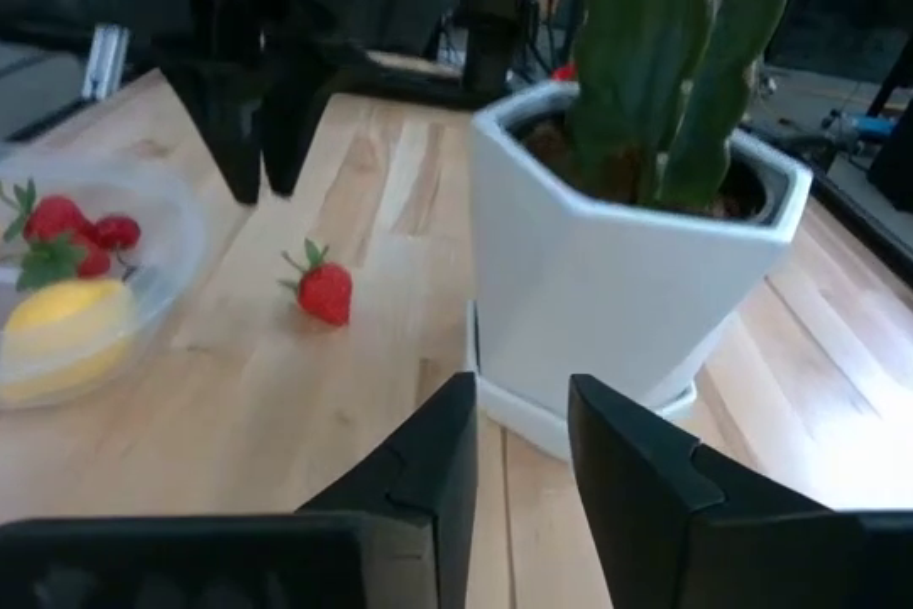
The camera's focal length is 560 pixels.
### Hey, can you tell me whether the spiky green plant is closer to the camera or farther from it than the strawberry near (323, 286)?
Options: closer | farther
closer

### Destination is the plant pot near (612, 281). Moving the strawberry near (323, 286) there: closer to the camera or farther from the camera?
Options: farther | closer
closer

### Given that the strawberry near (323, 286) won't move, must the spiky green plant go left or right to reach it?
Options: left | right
left

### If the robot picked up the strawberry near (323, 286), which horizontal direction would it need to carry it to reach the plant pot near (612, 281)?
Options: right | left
right

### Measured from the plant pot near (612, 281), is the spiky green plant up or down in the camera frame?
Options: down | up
up

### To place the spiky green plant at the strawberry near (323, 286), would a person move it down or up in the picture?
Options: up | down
down

